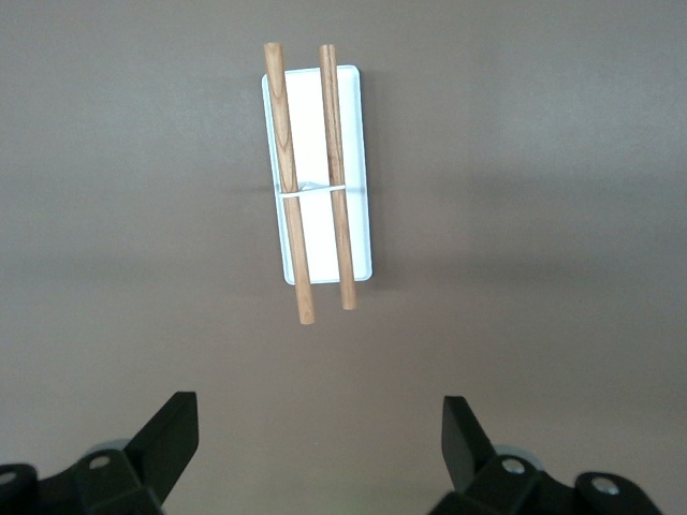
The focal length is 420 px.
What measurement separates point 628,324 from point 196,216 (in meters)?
0.548

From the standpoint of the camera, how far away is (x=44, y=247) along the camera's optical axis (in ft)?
1.680

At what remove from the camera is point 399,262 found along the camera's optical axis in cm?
50.4

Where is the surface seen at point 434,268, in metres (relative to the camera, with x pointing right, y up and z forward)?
(0.106, -0.008, 0.505)

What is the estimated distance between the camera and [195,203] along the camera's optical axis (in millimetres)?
493

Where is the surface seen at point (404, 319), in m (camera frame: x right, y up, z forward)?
(0.072, -0.072, 0.523)

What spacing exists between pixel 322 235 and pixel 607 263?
0.343 m

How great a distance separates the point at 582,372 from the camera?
0.535m

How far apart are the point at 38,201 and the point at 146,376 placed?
0.256m

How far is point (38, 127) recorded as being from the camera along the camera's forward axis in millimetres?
474

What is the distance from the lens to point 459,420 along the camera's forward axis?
0.130 m

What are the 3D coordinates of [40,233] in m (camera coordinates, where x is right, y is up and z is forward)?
(-0.377, 0.035, 0.507)

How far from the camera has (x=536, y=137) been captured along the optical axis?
1.513 feet

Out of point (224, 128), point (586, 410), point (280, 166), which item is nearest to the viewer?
point (280, 166)

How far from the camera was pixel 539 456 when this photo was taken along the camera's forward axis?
571mm

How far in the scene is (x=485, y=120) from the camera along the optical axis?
0.459m

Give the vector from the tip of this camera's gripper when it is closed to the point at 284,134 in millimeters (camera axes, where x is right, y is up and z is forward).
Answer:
(-41, 168, 179)

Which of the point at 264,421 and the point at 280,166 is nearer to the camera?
the point at 280,166

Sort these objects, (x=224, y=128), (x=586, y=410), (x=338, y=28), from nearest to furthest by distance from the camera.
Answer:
(x=338, y=28), (x=224, y=128), (x=586, y=410)

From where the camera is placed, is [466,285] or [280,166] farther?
[466,285]

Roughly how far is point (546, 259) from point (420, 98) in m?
0.242

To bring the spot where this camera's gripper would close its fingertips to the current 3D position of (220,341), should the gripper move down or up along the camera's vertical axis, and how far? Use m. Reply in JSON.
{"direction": "down", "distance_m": 0.041}

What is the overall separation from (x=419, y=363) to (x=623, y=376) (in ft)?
0.870

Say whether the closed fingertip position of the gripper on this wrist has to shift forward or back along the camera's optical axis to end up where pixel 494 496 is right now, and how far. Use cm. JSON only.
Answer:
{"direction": "back", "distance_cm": 7.2}

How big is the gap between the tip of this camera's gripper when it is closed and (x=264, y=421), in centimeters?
44.5

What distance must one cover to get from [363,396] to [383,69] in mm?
403

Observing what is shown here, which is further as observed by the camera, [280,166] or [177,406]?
[280,166]
